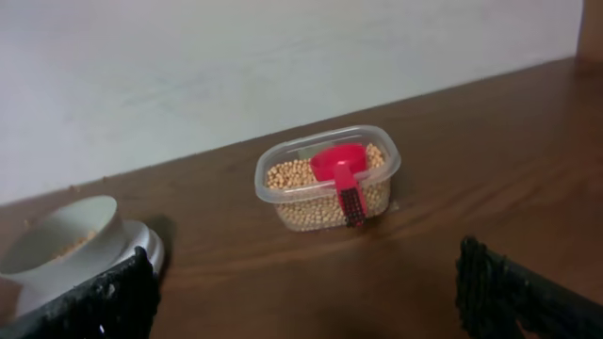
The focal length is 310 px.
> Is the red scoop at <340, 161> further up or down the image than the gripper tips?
In the image, the red scoop at <340, 161> appears further up.
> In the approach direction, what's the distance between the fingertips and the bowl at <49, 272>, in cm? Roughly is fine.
Looks like 14 centimeters.
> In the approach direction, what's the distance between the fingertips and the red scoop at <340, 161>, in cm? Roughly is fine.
Looks like 23 centimeters.
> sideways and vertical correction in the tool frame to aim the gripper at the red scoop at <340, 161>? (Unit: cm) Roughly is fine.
Shift 4 centimeters to the right and 6 centimeters down.
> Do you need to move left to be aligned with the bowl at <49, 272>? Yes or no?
Yes
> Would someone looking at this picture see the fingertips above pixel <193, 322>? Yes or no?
Yes.
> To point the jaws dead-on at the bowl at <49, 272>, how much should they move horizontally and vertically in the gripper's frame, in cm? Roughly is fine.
Aligning the claw with the bowl at <49, 272> in the gripper frame takes 23 centimeters to the left and 13 centimeters down.
